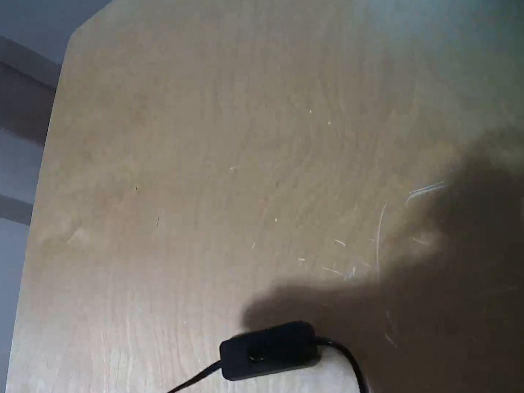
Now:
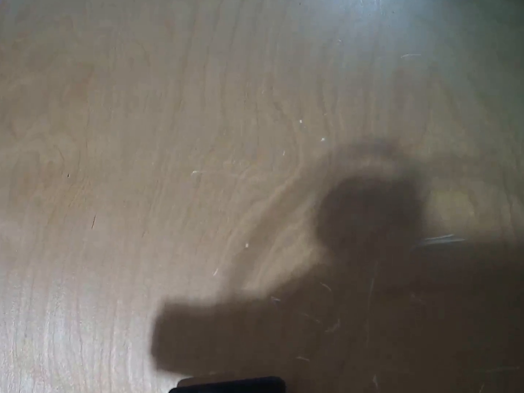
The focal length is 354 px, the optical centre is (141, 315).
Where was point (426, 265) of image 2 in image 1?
[423, 211]
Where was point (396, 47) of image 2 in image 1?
[382, 30]
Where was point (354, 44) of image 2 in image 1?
[348, 35]
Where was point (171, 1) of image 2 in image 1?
[201, 29]
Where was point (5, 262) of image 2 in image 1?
[93, 264]
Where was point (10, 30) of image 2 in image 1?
[78, 73]
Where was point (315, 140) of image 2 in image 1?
[322, 124]
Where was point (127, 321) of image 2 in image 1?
[187, 295]
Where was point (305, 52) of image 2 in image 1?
[309, 51]
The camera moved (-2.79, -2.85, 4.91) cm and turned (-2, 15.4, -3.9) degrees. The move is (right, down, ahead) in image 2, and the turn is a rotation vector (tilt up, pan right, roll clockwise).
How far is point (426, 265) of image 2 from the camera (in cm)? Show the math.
In image 1: (423, 211)
Lens distortion: too large to triangulate
Depth ≈ 14.2 cm
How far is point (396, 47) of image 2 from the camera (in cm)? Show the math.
In image 1: (382, 30)
Lens distortion: too large to triangulate
Depth ≈ 15.2 cm
